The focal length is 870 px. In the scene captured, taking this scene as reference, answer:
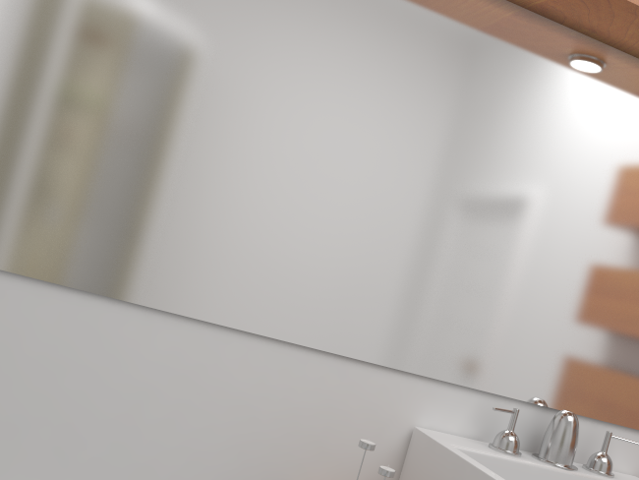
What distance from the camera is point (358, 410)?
6.44 ft

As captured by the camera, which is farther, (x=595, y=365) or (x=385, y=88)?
(x=595, y=365)

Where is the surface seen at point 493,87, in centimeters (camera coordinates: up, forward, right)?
(35, 201, 40)

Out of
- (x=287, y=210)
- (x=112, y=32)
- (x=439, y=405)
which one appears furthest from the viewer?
(x=439, y=405)

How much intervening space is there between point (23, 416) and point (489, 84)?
1.24 metres

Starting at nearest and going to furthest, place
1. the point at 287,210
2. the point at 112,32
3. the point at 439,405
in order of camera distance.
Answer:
the point at 112,32
the point at 287,210
the point at 439,405

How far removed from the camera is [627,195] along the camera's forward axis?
213 centimetres

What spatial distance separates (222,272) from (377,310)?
0.36 metres

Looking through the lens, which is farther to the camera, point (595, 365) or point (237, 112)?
point (595, 365)

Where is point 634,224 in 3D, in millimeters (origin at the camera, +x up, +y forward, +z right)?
(39, 2140, 788)

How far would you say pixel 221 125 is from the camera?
1.84m

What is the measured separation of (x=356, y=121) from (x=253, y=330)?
0.51 metres

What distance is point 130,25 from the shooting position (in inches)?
70.1

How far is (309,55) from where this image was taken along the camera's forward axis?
1886 mm

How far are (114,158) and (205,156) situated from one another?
0.60ft

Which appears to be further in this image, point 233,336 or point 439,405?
point 439,405

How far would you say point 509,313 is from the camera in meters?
2.05

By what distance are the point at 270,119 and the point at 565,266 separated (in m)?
0.80

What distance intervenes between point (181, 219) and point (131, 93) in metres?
0.27

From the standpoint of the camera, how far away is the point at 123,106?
5.85 feet

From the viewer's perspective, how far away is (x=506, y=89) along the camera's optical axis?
2.02 m

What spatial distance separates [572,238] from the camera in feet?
6.86

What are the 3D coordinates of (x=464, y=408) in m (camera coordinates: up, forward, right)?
(-0.40, 2.04, 0.34)
